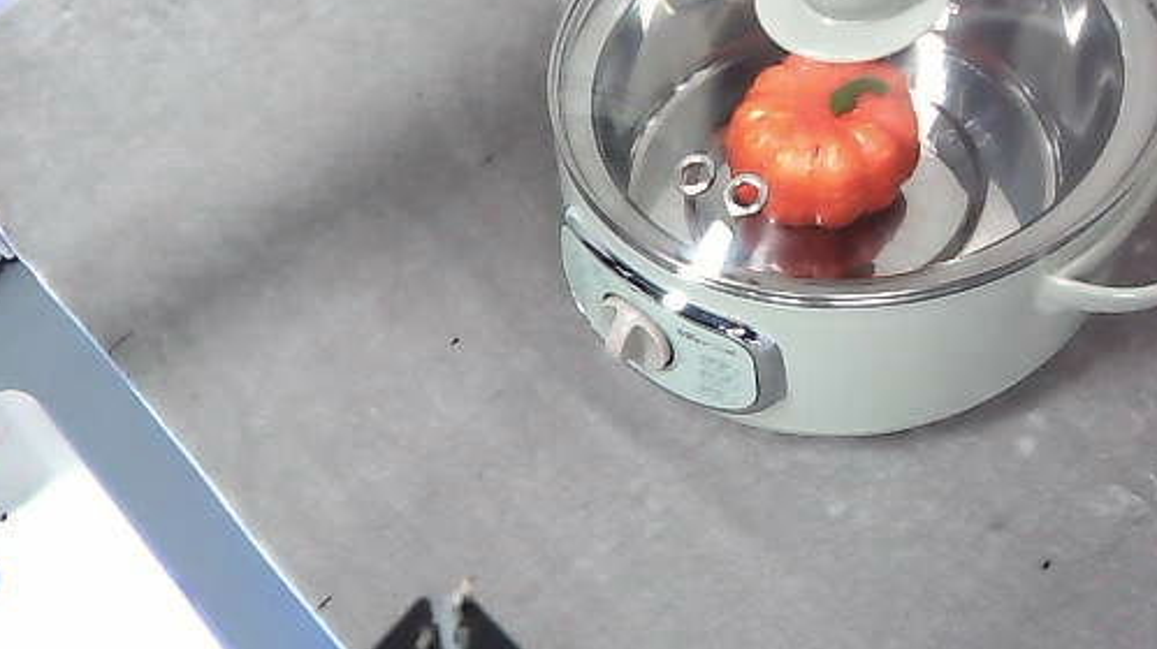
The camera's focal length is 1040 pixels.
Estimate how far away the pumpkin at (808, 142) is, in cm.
43.2
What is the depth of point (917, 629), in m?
0.45
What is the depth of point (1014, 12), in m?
0.45
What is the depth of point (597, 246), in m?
0.44
